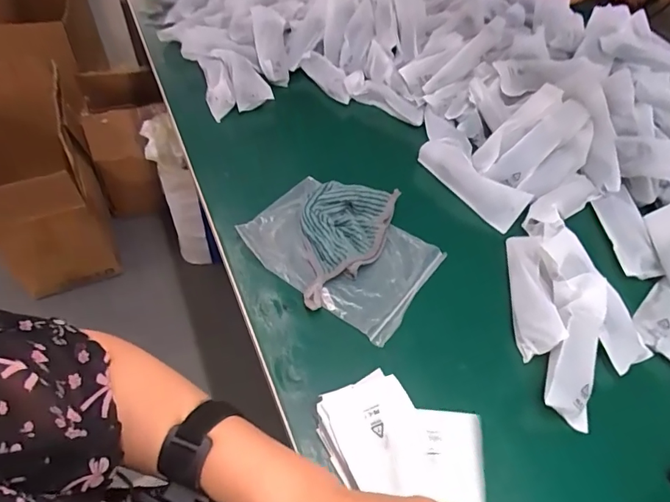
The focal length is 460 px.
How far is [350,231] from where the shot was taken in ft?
1.801

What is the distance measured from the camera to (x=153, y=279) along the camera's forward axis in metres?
1.574

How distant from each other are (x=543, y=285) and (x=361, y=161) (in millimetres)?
350

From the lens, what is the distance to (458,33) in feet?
2.424

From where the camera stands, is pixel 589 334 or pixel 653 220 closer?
pixel 589 334

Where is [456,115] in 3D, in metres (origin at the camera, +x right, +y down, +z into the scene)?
(0.176, -0.196, 0.667)

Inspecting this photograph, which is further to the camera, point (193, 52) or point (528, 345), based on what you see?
point (193, 52)

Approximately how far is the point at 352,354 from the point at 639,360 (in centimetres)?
29.3

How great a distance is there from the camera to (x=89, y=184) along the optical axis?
1281 millimetres

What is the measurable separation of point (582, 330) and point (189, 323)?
4.501 feet

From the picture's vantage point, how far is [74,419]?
0.890 feet

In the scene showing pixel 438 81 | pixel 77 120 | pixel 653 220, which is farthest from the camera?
pixel 77 120

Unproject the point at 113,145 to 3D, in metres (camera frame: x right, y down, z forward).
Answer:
(-0.622, -0.298, 1.324)

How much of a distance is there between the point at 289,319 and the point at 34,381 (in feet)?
0.811

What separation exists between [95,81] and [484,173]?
1259 millimetres

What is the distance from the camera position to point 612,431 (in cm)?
42.3

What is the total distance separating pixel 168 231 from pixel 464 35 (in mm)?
1105

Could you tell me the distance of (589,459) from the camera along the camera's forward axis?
1.344 ft

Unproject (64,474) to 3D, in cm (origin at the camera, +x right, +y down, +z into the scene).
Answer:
(-14.9, 12.4, 26.1)

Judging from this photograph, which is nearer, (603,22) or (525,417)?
(525,417)

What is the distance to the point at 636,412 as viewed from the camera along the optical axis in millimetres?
437

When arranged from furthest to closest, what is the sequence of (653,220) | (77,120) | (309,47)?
(77,120) → (309,47) → (653,220)

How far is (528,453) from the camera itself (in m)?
0.418
